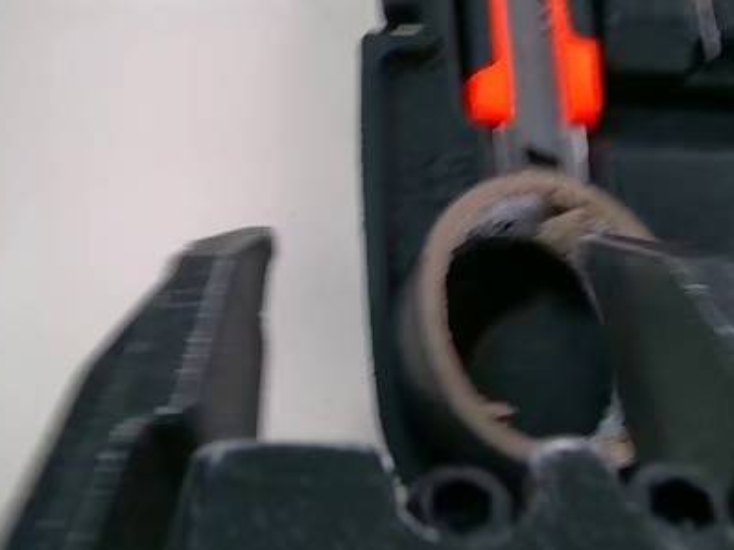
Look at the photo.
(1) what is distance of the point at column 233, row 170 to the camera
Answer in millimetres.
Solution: The depth is 171 millimetres.
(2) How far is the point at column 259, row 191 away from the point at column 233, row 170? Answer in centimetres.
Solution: About 0.8 centimetres apart.
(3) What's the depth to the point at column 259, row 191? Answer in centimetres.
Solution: Somewhere near 16.9 centimetres.
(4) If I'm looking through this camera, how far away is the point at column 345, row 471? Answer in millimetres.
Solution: Looks like 62 millimetres.
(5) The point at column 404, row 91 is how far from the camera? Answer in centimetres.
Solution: 15.1 centimetres or so.
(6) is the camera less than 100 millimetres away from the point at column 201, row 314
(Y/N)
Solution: Y
